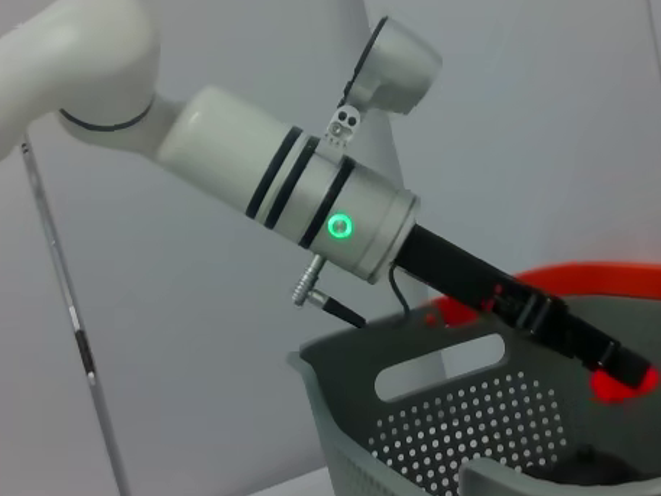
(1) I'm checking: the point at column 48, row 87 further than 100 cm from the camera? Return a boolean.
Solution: False
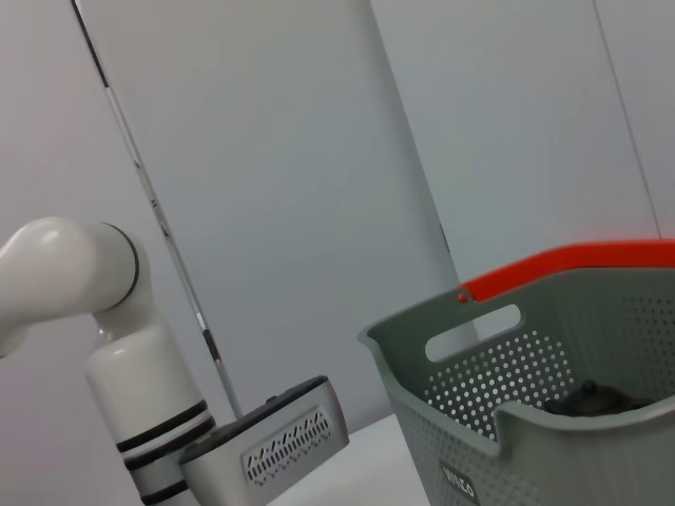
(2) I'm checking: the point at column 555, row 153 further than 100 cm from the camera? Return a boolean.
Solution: False
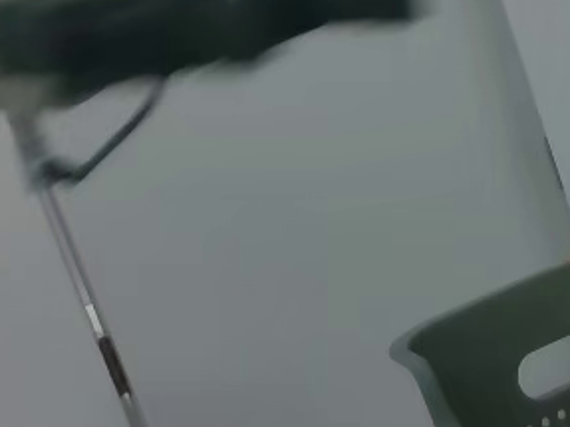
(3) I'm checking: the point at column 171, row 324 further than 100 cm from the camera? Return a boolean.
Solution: False
